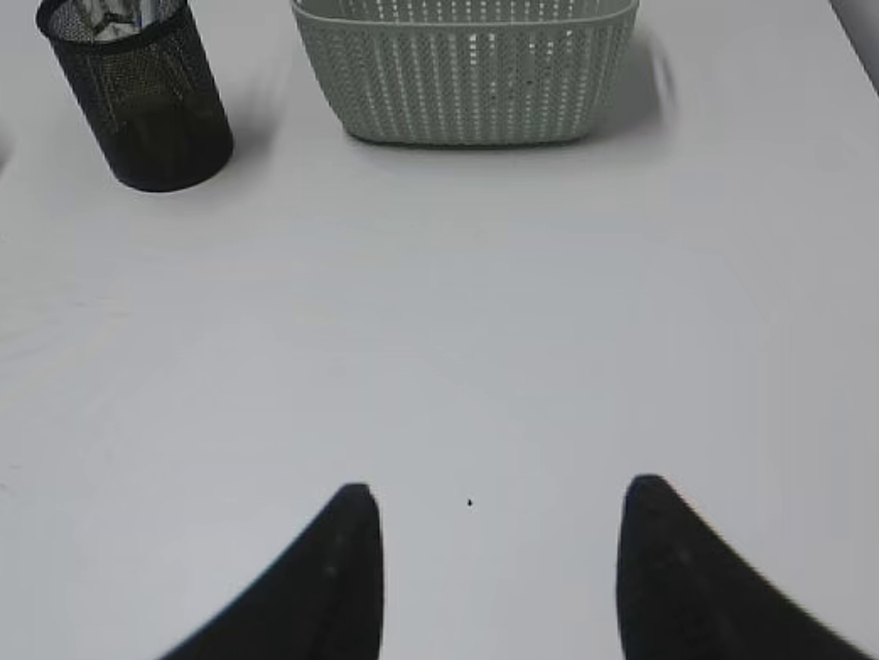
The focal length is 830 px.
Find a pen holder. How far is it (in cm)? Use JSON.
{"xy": [135, 88], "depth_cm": 46.5}
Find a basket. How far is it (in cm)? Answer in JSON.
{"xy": [468, 68], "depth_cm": 47.7}
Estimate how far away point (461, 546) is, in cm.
36.3
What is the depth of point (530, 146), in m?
0.54
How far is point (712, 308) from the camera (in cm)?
44.7
